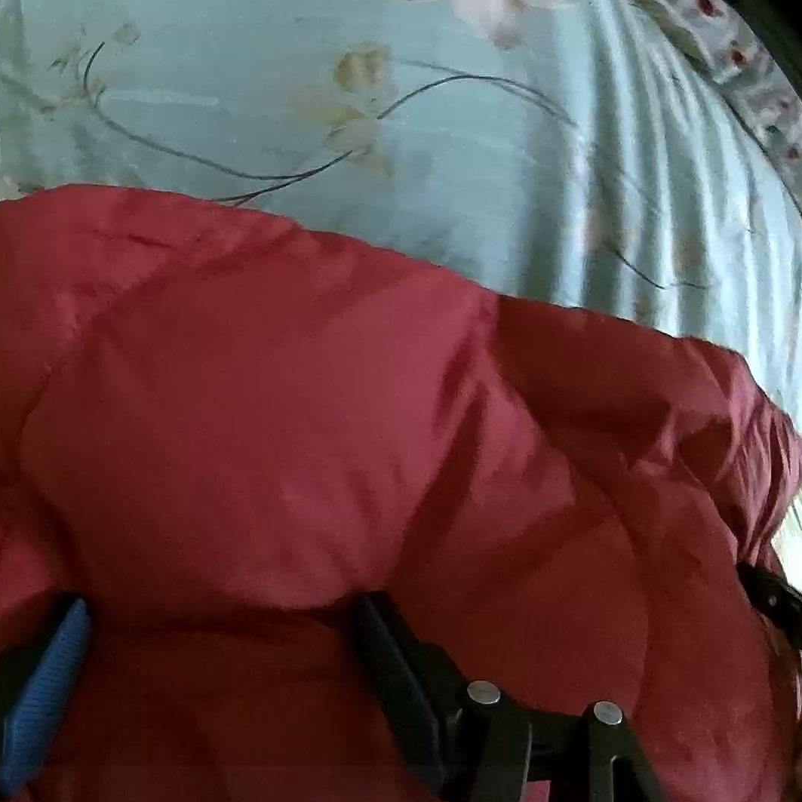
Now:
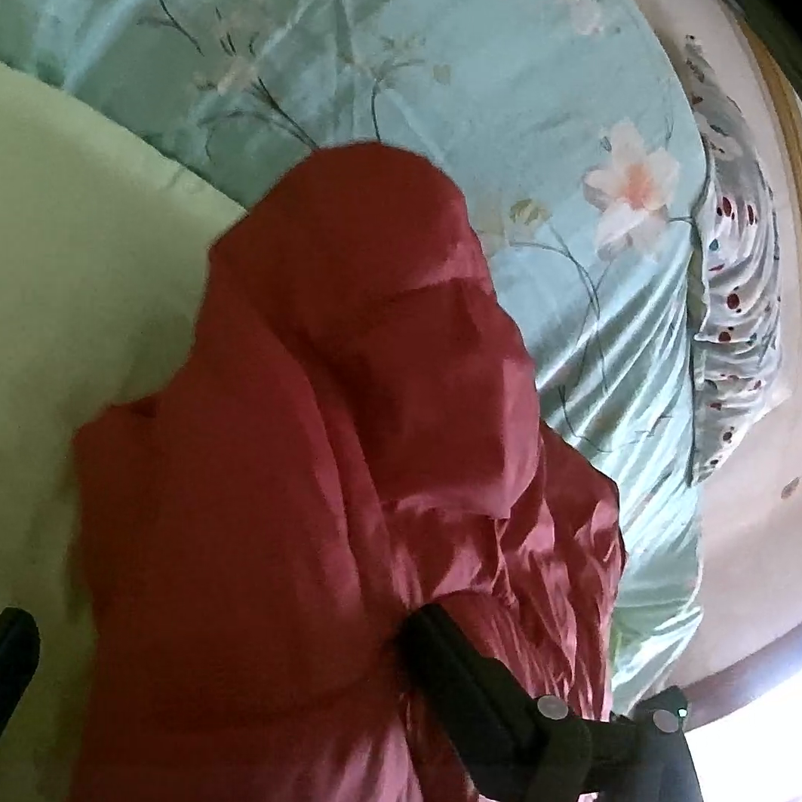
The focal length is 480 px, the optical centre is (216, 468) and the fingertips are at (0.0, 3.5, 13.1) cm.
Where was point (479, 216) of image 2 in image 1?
[311, 120]
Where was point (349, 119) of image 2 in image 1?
[103, 149]
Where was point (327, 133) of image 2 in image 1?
[103, 174]
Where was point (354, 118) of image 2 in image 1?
[104, 145]
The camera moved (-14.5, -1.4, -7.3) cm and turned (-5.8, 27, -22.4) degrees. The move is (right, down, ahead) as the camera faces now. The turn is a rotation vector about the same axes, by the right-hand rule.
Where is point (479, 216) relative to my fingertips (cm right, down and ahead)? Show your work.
Same point in image 1: (311, 120)
Lens distortion: too large to triangulate
Depth by eye ≈ 23.2 cm
Right of the camera ≈ 16.1 cm
Down from the camera ≈ -15.5 cm
From the fingertips = (right, down, depth) - fingertips = (16.1, -15.5, 23.2) - (0.0, 3.5, 13.1) = (16.1, -19.0, 10.1) cm
Between the fingers? no
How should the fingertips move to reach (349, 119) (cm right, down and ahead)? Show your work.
Same point in image 1: (103, 149)
Lens distortion: too large to triangulate
Depth by eye ≈ 21.7 cm
Right of the camera ≈ 7.8 cm
Down from the camera ≈ -20.4 cm
From the fingertips = (right, down, depth) - fingertips = (7.8, -20.4, 21.7) - (0.0, 3.5, 13.1) = (7.8, -23.9, 8.6) cm
Between the fingers? no
